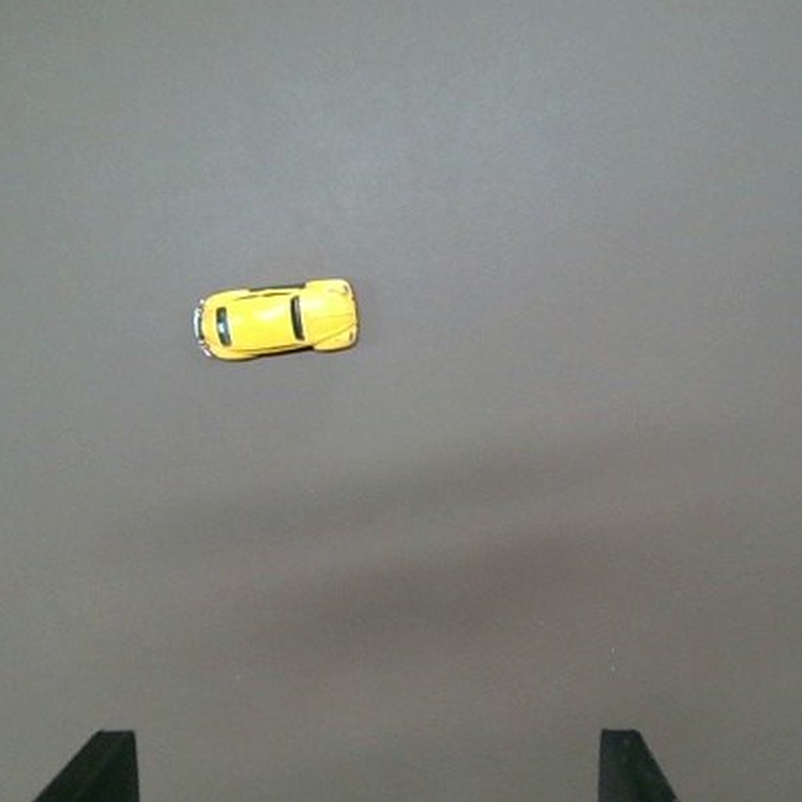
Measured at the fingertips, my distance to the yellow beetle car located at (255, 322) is 40 cm.
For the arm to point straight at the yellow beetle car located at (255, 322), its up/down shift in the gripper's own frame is 11 cm up.
